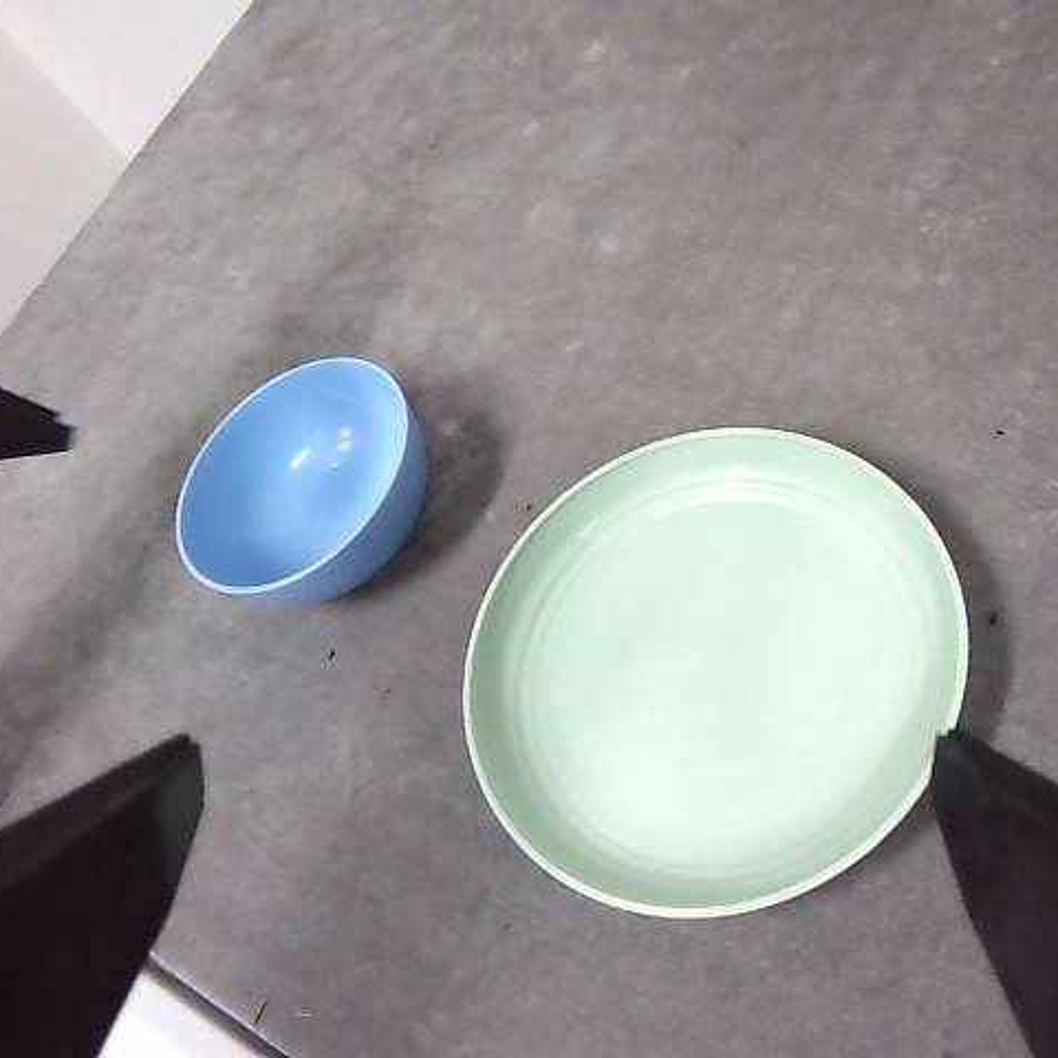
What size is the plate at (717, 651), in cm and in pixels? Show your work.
Physical size: about 19.3 cm
Edge pixels: (466, 672), (964, 672)
Apparent size = 964 - 466 = 498 px
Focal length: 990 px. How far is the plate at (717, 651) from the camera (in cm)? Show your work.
Distance from the camera = focal length * physical size / apparent size = 990 * 19.3 / 498 = 38.4 cm
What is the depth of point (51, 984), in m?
0.093
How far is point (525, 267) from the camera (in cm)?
57.1
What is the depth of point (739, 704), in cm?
38.6
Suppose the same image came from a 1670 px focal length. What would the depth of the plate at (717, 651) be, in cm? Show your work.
Distance from the camera = focal length * physical size / apparent size = 1670 * 19.3 / 498 = 64.7 cm
